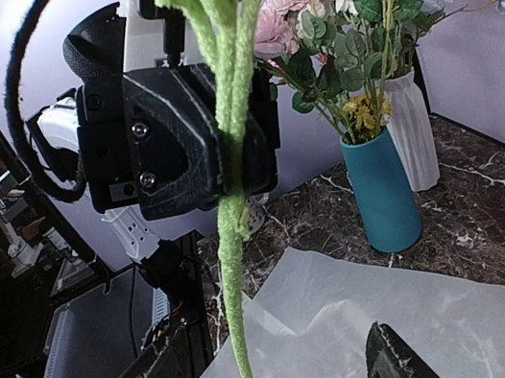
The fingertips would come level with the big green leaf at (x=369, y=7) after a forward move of thirty-two centimetres.
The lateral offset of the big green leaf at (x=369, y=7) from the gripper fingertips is ten centimetres to the right.
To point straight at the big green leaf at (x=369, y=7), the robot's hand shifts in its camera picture up.
